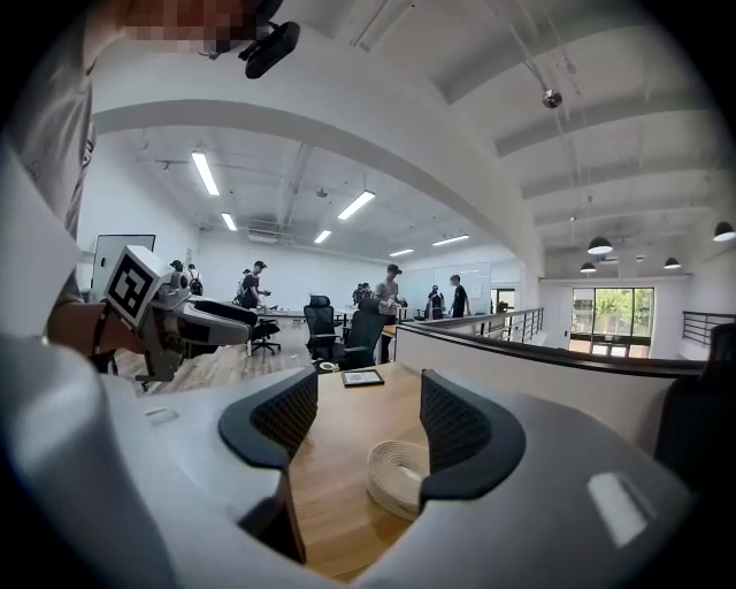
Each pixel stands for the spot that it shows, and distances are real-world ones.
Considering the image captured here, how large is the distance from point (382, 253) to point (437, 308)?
3015mm

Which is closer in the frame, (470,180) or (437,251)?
(470,180)

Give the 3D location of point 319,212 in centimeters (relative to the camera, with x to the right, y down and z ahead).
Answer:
(-140.5, -220.6, 472.5)

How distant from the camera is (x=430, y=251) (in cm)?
580.3

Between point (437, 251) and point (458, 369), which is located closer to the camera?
point (458, 369)

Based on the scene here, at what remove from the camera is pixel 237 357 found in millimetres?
2433

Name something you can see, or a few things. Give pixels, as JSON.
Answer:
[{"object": "box", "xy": [397, 477]}]

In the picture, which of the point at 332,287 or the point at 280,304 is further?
the point at 332,287

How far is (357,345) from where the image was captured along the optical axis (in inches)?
70.43

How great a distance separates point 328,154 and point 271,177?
4.378 ft

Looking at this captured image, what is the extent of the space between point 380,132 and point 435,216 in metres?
4.291

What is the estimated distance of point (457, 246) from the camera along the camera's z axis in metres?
5.245

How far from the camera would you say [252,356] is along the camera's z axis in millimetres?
2619

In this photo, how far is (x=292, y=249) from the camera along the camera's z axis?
5.550m

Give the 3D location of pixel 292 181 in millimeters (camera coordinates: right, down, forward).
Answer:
(-1538, -2200, 3088)

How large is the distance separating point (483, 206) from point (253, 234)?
599.2 cm

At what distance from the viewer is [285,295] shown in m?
5.423

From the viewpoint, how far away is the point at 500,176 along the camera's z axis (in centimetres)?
222.3
